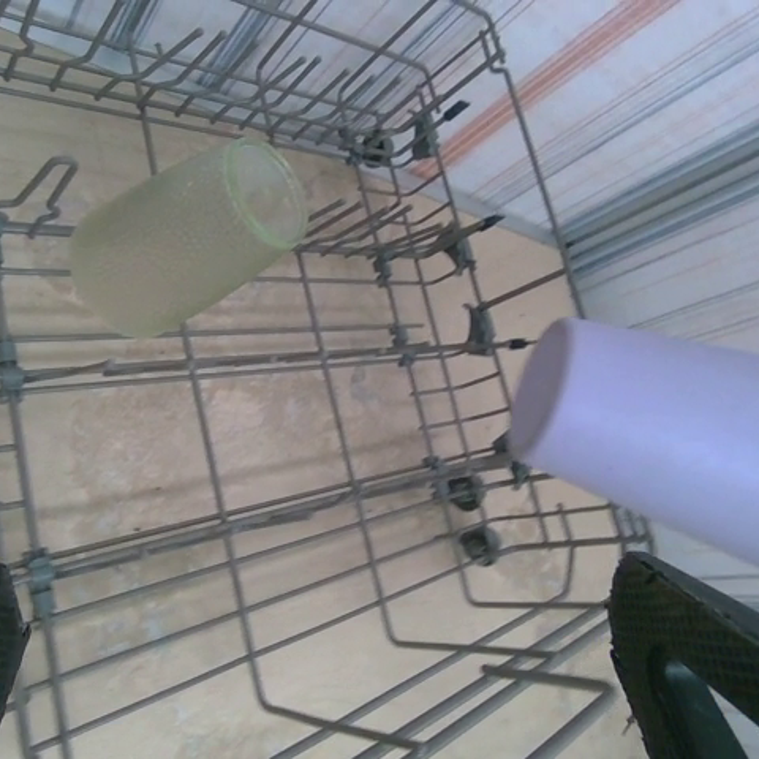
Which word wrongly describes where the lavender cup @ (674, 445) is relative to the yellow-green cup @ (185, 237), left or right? left
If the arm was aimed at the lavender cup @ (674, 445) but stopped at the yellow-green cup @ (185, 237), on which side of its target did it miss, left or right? left
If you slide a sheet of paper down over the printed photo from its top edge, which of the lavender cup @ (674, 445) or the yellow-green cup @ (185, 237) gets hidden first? the yellow-green cup
